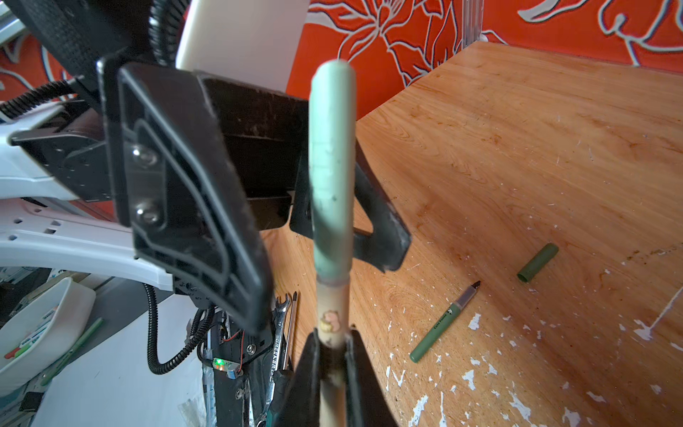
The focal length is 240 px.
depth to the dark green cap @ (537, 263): 0.29 m.
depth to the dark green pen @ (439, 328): 0.28 m.
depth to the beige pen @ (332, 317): 0.07 m.
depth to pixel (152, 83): 0.07 m.
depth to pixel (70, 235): 0.27 m.
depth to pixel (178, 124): 0.07 m.
